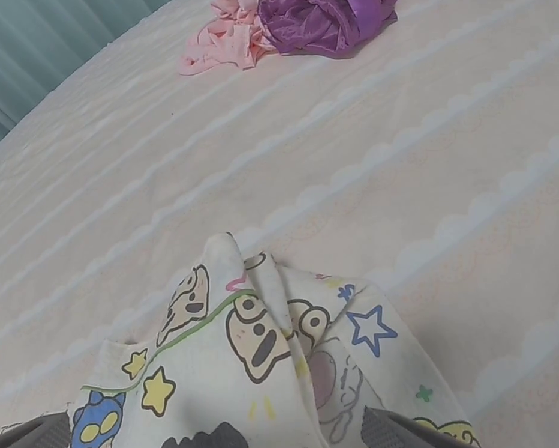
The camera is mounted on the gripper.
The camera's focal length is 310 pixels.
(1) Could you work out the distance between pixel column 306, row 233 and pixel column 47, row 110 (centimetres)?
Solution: About 94.9 cm.
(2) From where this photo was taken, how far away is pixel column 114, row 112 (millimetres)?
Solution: About 465 mm.
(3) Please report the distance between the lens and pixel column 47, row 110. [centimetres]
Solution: About 74.6 cm.
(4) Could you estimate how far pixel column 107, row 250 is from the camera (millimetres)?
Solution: About 267 mm.
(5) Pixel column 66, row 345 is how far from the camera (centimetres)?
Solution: About 21.5 cm.
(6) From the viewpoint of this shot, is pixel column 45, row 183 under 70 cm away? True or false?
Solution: True.
